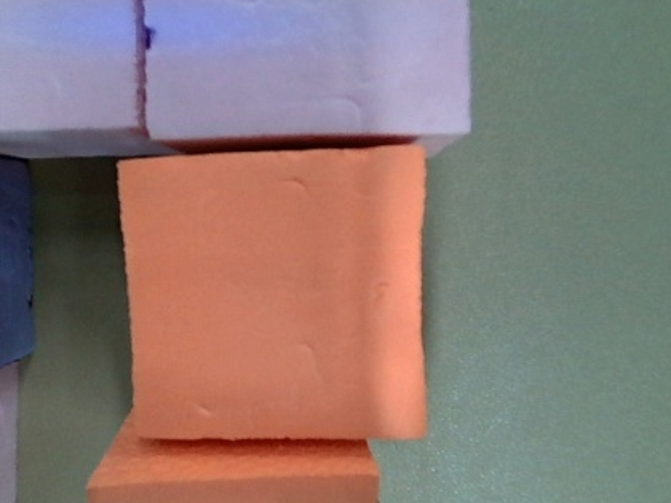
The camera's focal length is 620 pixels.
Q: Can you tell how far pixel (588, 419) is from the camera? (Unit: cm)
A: 18.6 cm
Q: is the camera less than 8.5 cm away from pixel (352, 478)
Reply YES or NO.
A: NO
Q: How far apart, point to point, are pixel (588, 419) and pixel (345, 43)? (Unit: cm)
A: 13.2 cm
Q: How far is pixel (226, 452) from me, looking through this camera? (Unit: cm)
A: 12.6 cm
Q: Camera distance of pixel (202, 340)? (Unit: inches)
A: 4.8 in
